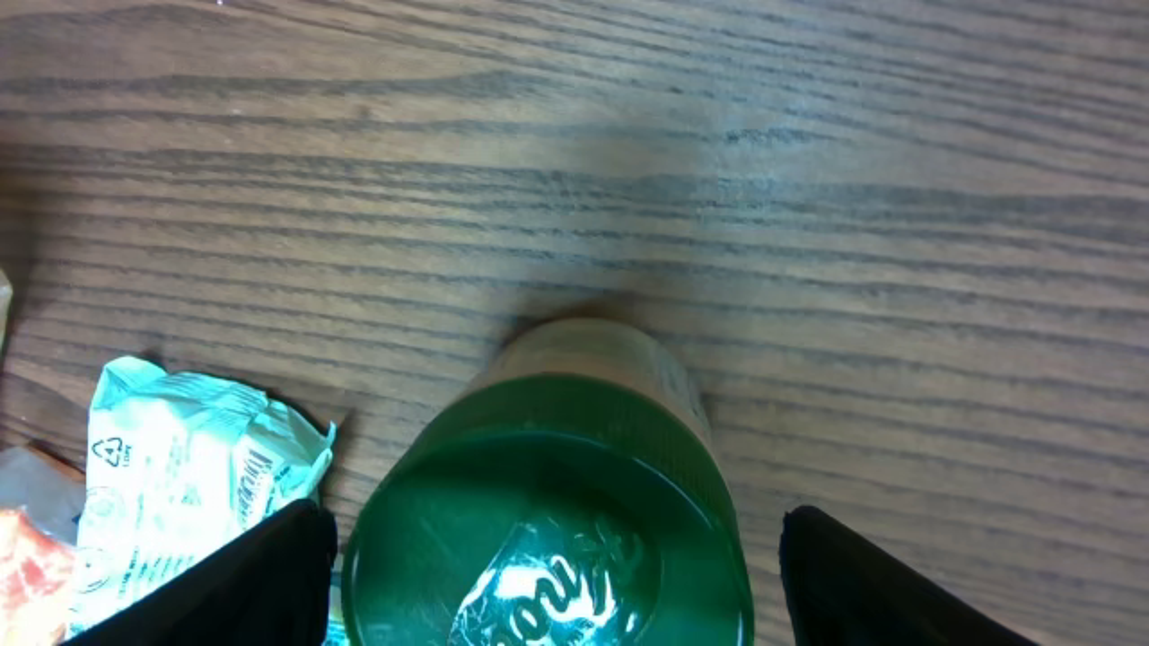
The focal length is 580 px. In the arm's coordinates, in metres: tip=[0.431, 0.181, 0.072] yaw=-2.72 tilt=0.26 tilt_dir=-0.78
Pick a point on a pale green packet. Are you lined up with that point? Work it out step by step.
Pale green packet: at (209, 454)
Where the gripper would land: (568, 534)
Gap right in the picture ~ -0.109 m
Gap up in the picture ~ -0.018 m, ignoring height (the point only appears above the landing spot because of the viewpoint)
Picture right, in the arm's axes = (cos(yaw), sin(yaw)) = (cos(-2.72), sin(-2.72)) = (-0.912, -0.409)
Picture up, in the arm's axes = (-sin(yaw), cos(yaw)) = (0.409, -0.912)
Move = gap right * picture right + gap up * picture up = -0.109 * (-0.912, -0.409) + (-0.018) * (0.409, -0.912) = (0.092, 0.061) m
New position = tip + move = (0.431, 0.181) + (0.092, 0.061) = (0.523, 0.242) m
Distance to move = sqrt(0.092**2 + 0.061**2) = 0.110 m
Lined up (within 0.02 m)? 0.110 >= 0.02, so no
